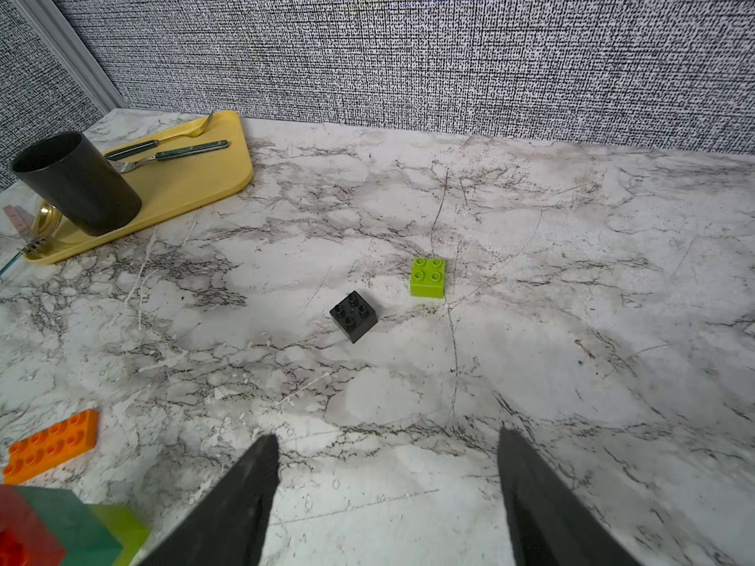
[INFO] the lime brick at pixel 429,277 left or right of hand: right
[INFO] viewer distance to the black brick at pixel 353,315 (mm): 296
[INFO] sideways alignment to the black brick at pixel 353,315 (mm): 33 to the left
